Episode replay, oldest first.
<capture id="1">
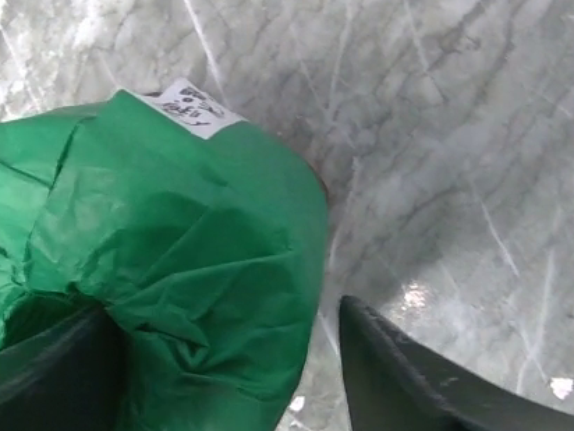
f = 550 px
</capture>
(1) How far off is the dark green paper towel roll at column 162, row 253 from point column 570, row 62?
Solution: The dark green paper towel roll at column 162, row 253 lies at a distance from point column 570, row 62 of about 16.3 centimeters.
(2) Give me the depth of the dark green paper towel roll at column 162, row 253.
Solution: From the viewpoint of this photo, the dark green paper towel roll at column 162, row 253 is 11.0 centimeters away.
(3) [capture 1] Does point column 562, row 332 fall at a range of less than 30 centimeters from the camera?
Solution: yes
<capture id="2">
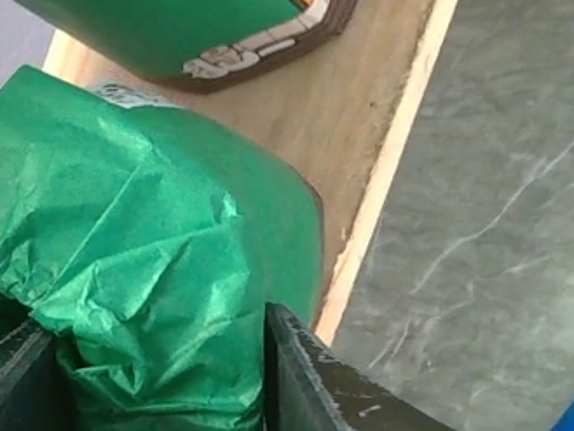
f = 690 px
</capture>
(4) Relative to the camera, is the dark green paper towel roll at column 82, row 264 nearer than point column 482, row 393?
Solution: yes
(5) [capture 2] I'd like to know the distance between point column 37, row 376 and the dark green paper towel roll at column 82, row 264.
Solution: A string stretched from point column 37, row 376 to the dark green paper towel roll at column 82, row 264 would measure 2.2 centimeters.
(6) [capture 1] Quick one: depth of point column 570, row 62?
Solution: The camera sees point column 570, row 62 at a depth of 19.6 centimeters.
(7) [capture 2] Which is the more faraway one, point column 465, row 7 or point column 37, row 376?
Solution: When point column 465, row 7 and point column 37, row 376 are compared by camera distance, the farther is point column 465, row 7.
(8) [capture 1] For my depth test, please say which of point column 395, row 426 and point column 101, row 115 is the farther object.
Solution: Of point column 395, row 426 and point column 101, row 115, the more remote from the camera is point column 101, row 115.
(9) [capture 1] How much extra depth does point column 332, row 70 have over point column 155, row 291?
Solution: The extra depth of point column 332, row 70 over point column 155, row 291 is 9.9 centimeters.
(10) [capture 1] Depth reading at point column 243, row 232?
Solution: The camera's distance to point column 243, row 232 comes out to 11.2 centimeters.
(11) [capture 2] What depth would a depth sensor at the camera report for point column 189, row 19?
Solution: The camera is separated from point column 189, row 19 by 21.2 centimeters.
